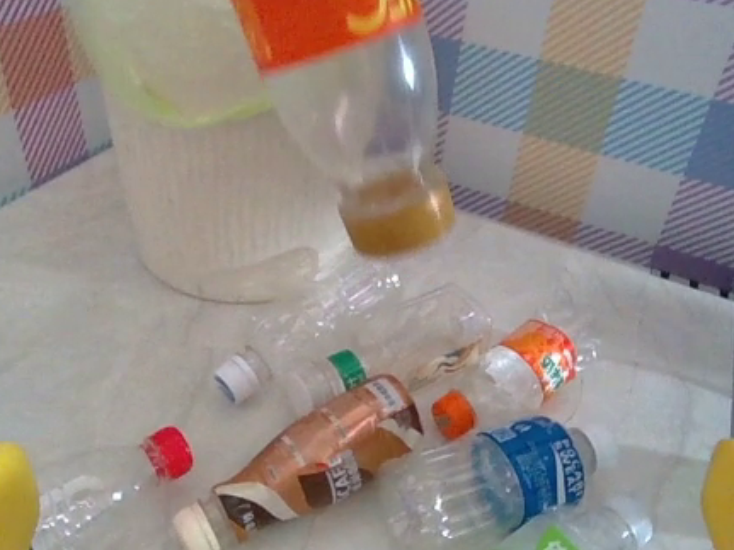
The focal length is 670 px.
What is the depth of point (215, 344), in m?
0.550
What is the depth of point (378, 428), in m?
0.421
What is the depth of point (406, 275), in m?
0.648
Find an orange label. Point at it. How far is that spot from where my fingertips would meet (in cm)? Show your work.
Where the fingertips would meet: at (369, 478), depth: about 9.3 cm
Orange label: at (545, 346), depth: about 49.8 cm
Ahead = object depth - fingertip depth = 49.8 - 9.3 = 40.5 cm
Right of the fingertips: about 13.5 cm
Down from the fingertips: about 5.5 cm
Distance = sqrt(ahead^2 + right^2 + down^2) = sqrt(40.5^2 + 13.5^2 + 5.5^2) = 43.0 cm
